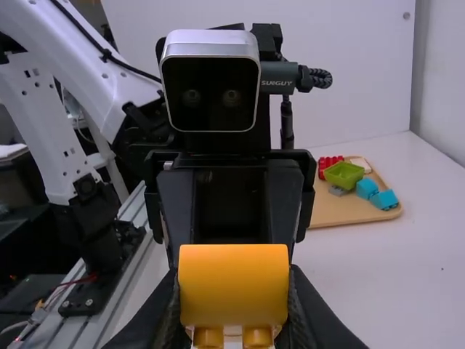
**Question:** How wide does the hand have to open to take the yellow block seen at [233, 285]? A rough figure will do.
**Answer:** 3 centimetres.

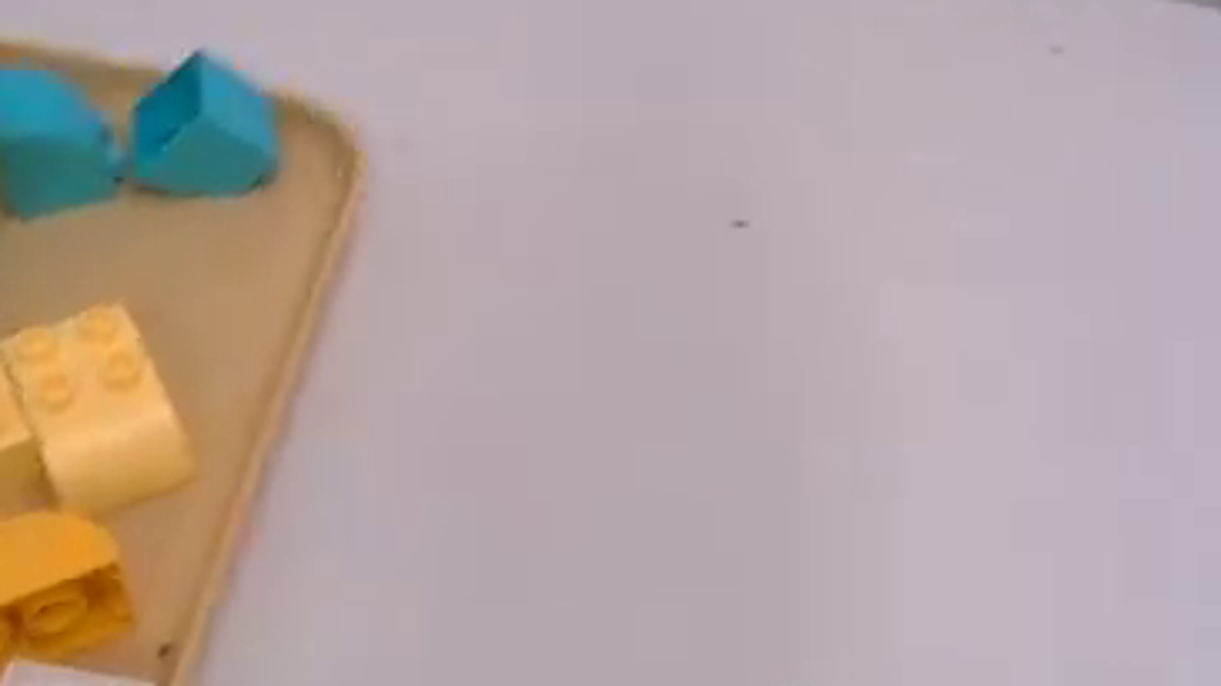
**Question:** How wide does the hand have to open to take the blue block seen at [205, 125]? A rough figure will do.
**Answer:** 4 centimetres.

